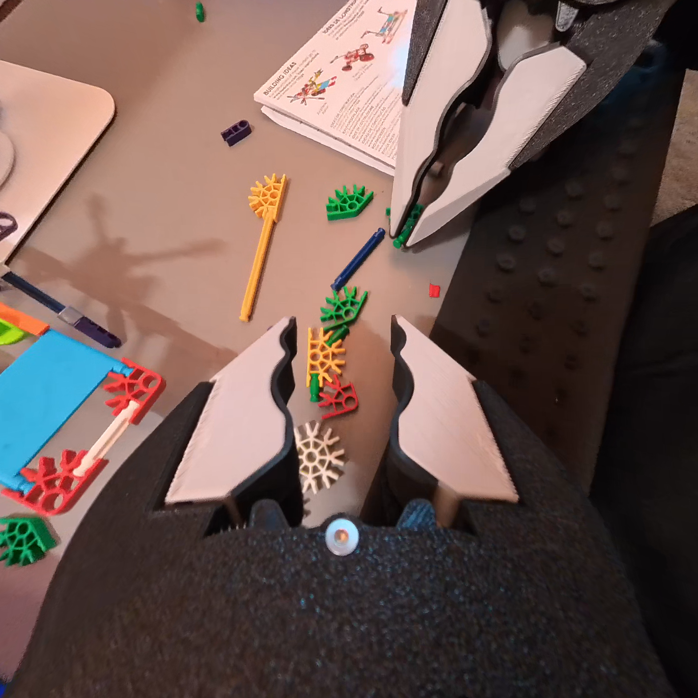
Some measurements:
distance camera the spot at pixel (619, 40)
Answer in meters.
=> approximately 0.110 m
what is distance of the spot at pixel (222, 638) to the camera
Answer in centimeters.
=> approximately 4.0 cm
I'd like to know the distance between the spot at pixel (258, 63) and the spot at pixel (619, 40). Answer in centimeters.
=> approximately 26.8 cm
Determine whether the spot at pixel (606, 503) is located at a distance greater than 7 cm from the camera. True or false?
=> true
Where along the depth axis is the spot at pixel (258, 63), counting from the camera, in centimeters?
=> approximately 25.6 cm
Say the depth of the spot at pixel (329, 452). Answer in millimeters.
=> approximately 171 mm
